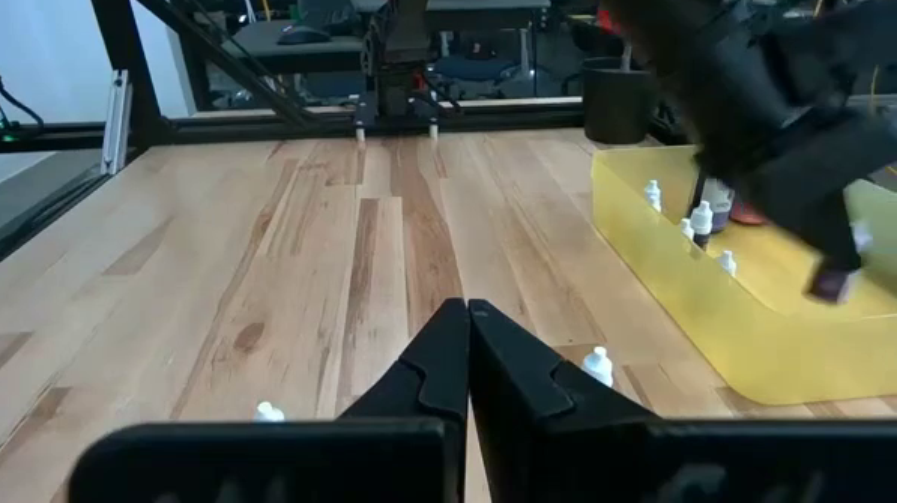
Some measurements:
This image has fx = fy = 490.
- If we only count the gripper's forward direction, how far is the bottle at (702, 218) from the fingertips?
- 28.5 cm.
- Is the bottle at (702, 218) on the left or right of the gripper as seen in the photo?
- Right.
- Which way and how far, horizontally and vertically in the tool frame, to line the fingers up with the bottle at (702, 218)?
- Right 22.1 cm, down 7.2 cm.
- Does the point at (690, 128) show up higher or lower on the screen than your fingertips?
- Higher.
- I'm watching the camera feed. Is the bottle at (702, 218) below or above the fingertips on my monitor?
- Above.
